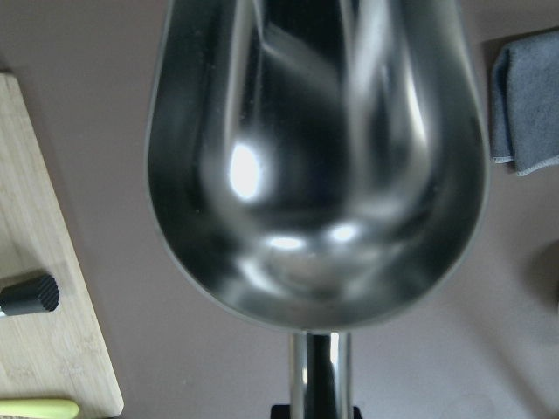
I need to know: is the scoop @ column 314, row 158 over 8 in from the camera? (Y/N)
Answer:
N.
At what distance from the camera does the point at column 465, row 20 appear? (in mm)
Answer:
Approx. 359 mm.
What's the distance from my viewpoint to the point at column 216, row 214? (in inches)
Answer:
Approx. 5.4 in.
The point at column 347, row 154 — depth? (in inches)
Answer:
Approx. 5.4 in.
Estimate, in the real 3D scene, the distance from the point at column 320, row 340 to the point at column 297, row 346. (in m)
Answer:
Approx. 0.008 m.
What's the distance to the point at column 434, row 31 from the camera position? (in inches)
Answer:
Approx. 5.7 in.
